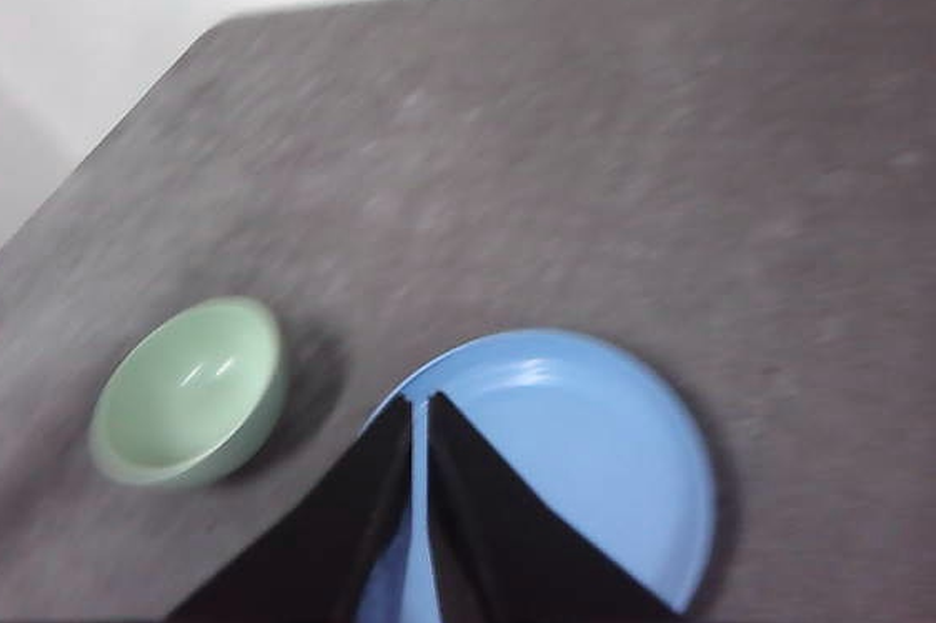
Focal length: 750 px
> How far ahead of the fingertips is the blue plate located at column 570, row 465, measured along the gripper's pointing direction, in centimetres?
About 23.3 centimetres
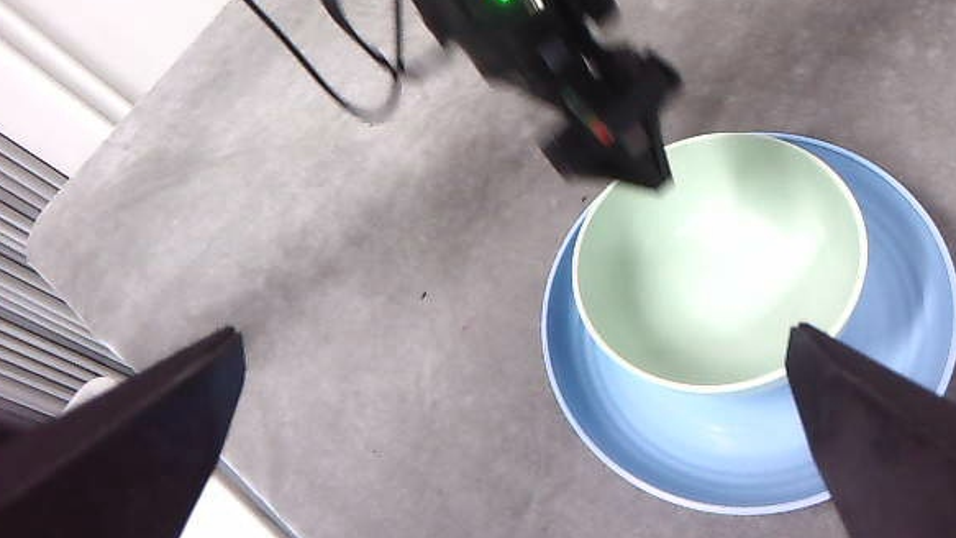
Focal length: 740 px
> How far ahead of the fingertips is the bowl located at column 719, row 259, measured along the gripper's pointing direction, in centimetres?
About 25.2 centimetres
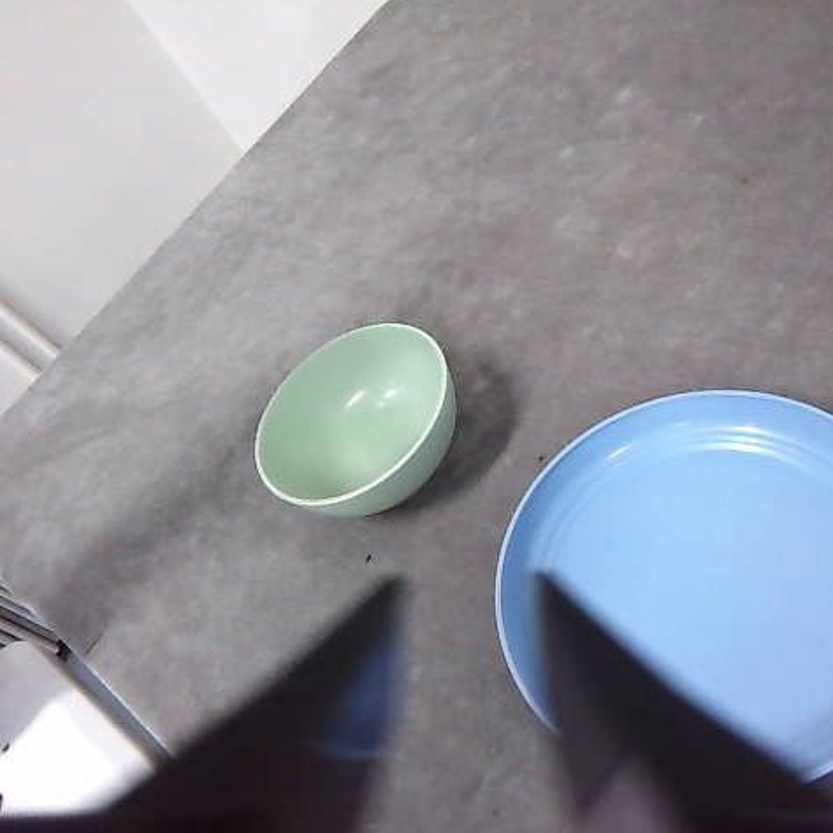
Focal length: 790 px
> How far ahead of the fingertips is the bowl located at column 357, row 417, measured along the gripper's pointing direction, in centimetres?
About 40.9 centimetres
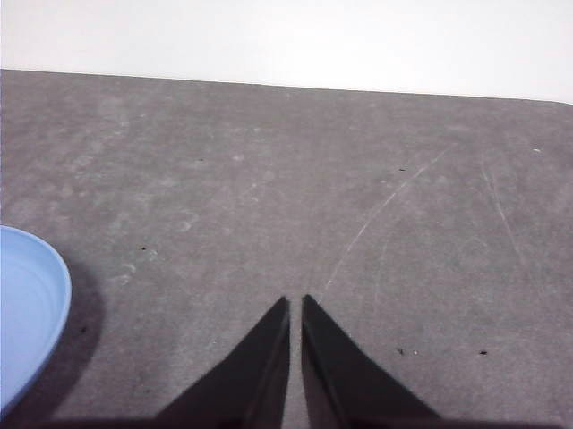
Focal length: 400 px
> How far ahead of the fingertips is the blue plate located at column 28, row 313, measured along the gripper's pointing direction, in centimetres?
About 10.9 centimetres
